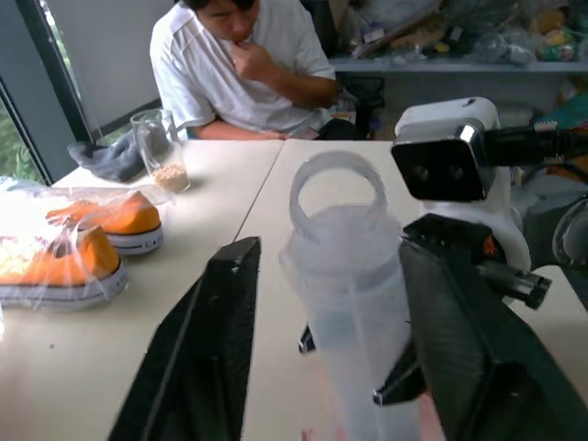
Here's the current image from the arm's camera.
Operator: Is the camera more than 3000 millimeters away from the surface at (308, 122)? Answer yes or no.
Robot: No.
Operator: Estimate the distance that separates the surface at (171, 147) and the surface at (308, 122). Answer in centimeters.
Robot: 61.7
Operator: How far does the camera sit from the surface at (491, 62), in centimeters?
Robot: 131.9
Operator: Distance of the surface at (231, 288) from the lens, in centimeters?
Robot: 7.3
